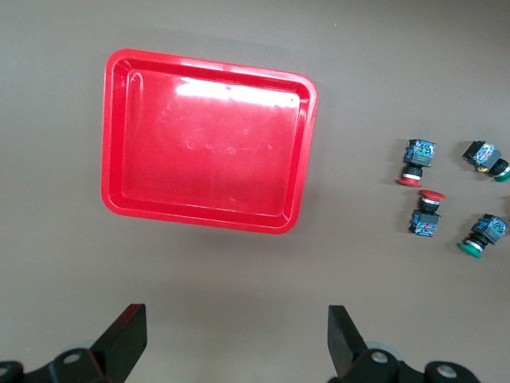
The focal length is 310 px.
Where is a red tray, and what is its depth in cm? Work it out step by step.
Location: (208, 139)
Opposite edges: (104, 128), (307, 158)
Apparent size = √((307 - 104)² + (158 - 128)²) = 205 px
Physical size ≈ 32.9 cm
Depth = focal length · physical size / apparent size = 310 · 32.9 / 205 = 49.8 cm
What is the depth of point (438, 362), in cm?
10.1
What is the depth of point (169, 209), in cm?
53.4
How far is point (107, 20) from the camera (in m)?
0.481
